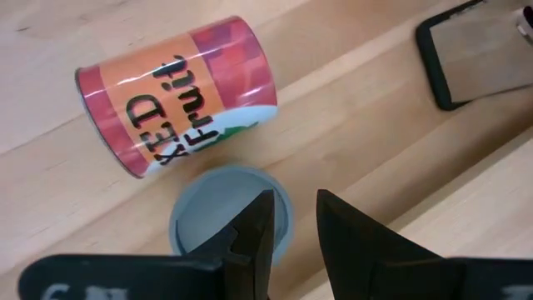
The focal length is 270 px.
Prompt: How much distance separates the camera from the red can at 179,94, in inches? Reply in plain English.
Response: The distance from the camera to the red can at 179,94 is 4.8 inches.

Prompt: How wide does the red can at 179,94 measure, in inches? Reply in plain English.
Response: Width-wise, the red can at 179,94 comes in at 2.1 inches.

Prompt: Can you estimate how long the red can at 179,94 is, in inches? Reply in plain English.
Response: The real-world length of the red can at 179,94 comes to approximately 3.3 inches.

